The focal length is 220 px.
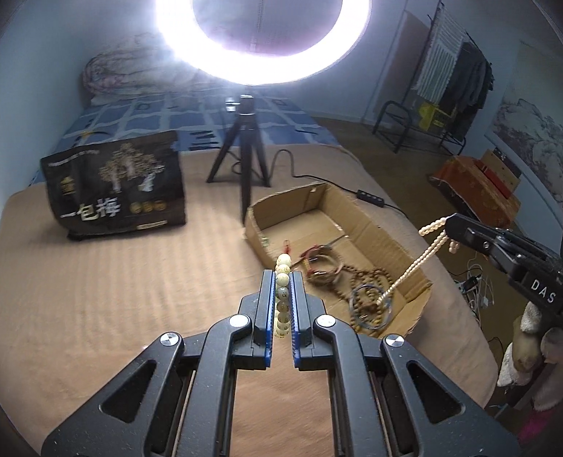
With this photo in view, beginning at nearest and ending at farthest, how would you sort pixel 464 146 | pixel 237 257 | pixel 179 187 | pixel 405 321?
pixel 405 321 → pixel 179 187 → pixel 237 257 → pixel 464 146

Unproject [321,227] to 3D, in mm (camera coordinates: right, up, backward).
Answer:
(71, 2, -388)

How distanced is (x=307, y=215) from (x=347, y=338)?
34.0cm

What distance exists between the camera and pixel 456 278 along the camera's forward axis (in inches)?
33.56

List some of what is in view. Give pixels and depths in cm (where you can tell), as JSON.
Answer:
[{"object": "open brown cardboard box", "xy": [370, 224], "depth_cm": 34.5}, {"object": "tan-blanketed bed", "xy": [98, 282], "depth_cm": 23.3}, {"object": "glowing white ring light", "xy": [262, 39]}]

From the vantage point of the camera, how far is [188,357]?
2.49 inches

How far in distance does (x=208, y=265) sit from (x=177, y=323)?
0.312 feet

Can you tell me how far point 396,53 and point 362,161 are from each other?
4.230 feet

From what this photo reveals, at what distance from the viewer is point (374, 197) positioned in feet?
1.569

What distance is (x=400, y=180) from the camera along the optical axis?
1348 mm

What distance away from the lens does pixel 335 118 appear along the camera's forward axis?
185.4cm

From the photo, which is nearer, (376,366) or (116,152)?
(376,366)

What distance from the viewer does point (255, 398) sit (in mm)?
198

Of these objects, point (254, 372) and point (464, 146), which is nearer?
point (254, 372)

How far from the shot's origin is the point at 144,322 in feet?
0.734

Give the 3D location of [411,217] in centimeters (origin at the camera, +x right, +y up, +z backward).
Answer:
(72.5, 5.5, -109.7)

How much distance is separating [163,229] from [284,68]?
297 millimetres

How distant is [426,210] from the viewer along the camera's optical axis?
1.182m
